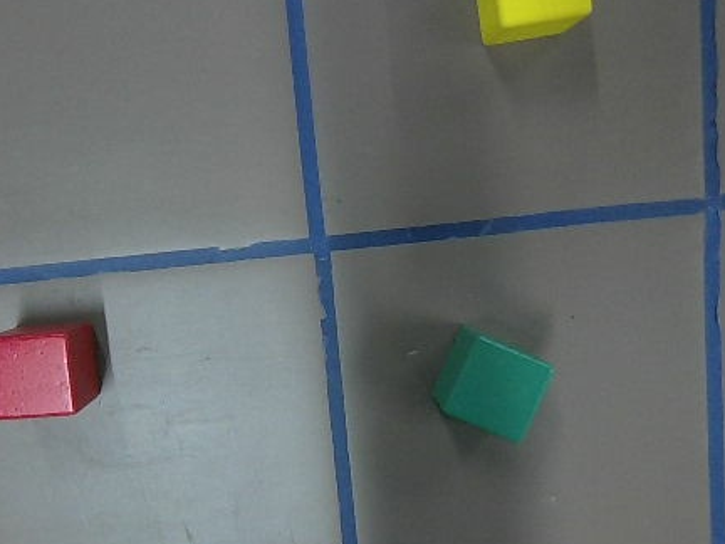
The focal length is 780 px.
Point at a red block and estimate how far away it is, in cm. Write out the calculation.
Pixel: (44, 373)
Opposite edges: (38, 326), (47, 414)
Span in the image = √((47 - 38)² + (414 - 326)²) = 88 px
Actual span ≈ 5.1 cm
Distance from the camera = focal length · actual span / span in the image = 780 · 5.1 / 88 = 45.2 cm
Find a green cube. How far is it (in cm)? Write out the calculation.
Pixel: (490, 387)
Opposite edges: (445, 365), (537, 406)
Span in the image = √((537 - 445)² + (406 - 365)²) = 101 px
Actual span ≈ 5.7 cm
Distance from the camera = focal length · actual span / span in the image = 780 · 5.7 / 101 = 44.0 cm
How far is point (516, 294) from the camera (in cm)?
48.5
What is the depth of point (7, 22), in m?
0.47
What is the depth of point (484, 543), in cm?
51.0
